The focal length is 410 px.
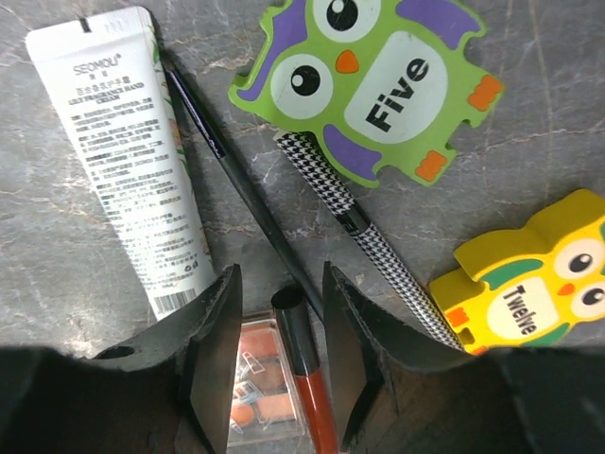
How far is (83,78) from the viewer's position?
4.70 inches

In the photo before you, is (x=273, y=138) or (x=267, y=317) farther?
(x=267, y=317)

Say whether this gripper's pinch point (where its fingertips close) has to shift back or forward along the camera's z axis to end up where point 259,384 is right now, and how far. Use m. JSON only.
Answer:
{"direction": "forward", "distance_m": 0.033}

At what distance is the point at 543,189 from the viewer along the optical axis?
0.15m

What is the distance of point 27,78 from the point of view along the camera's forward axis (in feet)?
0.40

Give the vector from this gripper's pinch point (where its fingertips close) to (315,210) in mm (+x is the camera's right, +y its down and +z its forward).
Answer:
(12, -23, 3)

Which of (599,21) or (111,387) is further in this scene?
(599,21)

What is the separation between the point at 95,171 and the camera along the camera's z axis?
0.417 feet

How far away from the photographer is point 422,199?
0.503ft

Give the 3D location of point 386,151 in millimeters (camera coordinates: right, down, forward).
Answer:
(25, -23, 124)

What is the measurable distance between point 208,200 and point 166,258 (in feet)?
0.09

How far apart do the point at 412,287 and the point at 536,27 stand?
0.315 feet

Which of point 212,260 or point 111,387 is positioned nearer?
point 111,387

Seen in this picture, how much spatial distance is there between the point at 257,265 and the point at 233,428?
3.62 inches

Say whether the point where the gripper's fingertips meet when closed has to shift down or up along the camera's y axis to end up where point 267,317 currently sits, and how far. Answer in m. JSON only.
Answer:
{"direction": "down", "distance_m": 0.021}

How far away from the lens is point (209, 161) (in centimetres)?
14.0

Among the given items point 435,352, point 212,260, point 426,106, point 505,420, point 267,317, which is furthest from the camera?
point 267,317

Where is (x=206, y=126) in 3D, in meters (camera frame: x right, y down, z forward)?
(-0.031, -0.032, 0.130)

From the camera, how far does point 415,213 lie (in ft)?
0.51

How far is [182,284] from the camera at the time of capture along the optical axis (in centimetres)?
13.9

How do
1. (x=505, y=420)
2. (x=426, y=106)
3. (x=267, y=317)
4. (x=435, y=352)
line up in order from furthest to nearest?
(x=267, y=317) > (x=426, y=106) > (x=435, y=352) > (x=505, y=420)

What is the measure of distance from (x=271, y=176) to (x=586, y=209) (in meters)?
0.11

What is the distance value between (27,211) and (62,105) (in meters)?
0.05

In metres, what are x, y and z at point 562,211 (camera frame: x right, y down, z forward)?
(0.095, -0.006, 0.152)

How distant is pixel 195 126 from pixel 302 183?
0.136 ft

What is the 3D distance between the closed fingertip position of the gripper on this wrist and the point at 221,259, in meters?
0.03

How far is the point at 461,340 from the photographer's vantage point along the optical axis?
169 millimetres
